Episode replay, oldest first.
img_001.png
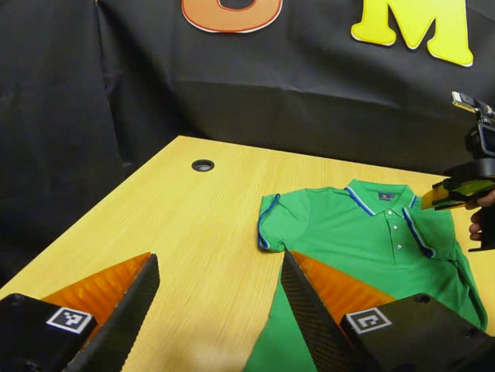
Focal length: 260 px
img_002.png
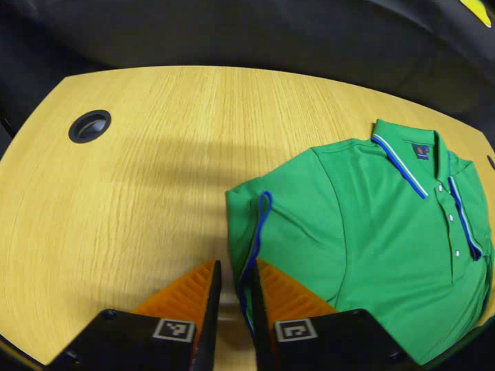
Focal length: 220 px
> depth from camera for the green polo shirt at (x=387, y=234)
Its depth is about 0.170 metres.
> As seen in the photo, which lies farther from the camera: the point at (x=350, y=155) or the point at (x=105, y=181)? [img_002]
Probably the point at (x=350, y=155).
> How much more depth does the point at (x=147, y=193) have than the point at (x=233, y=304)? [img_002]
Roughly 0.032 metres.
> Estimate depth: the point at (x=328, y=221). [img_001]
Looks like 0.434 metres.
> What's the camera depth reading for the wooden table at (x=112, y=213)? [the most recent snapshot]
It's roughly 0.151 metres from the lens.
